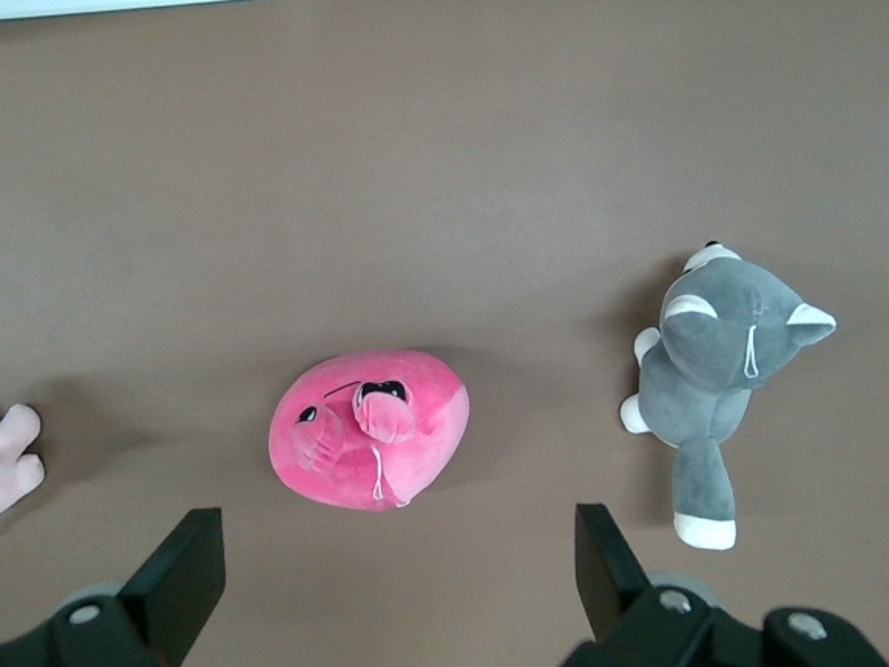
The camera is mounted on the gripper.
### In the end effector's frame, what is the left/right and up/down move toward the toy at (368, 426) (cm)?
Shift 4.1 cm left and 7.4 cm down.

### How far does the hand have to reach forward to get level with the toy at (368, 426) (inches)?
That'd be 11.5 in.

